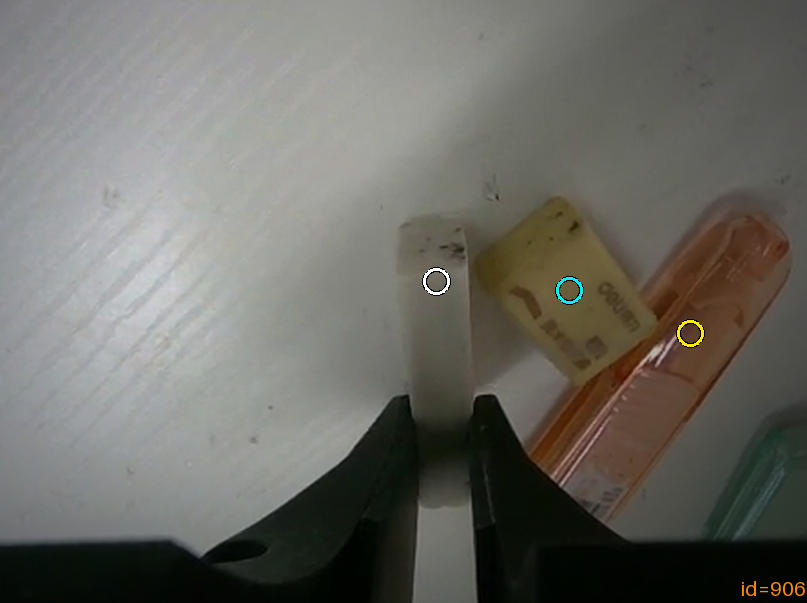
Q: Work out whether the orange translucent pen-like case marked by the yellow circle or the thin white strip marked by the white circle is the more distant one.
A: The orange translucent pen-like case is more distant.
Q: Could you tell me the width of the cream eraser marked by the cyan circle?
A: Roughly 22 mm.
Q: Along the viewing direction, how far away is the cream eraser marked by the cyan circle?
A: It's about 136 mm away.
